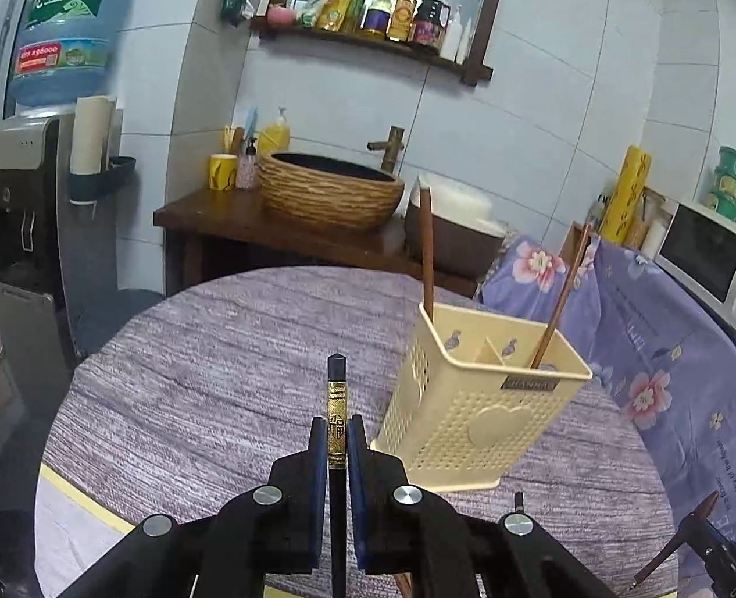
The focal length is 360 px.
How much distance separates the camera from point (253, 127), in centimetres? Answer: 104.3 cm.
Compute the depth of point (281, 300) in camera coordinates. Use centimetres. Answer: 50.6 cm.
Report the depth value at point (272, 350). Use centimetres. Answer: 40.4 cm.
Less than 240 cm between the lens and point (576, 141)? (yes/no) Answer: Yes.
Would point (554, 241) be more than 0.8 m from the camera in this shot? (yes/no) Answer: Yes.
